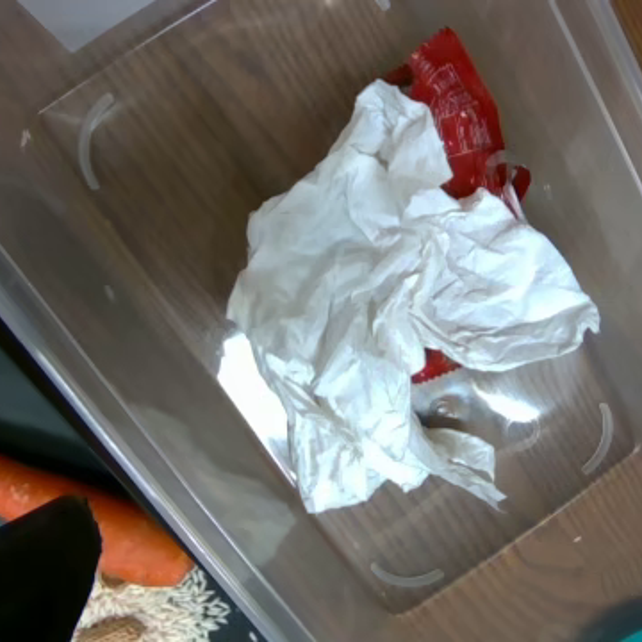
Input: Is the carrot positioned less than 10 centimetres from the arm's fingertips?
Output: No.
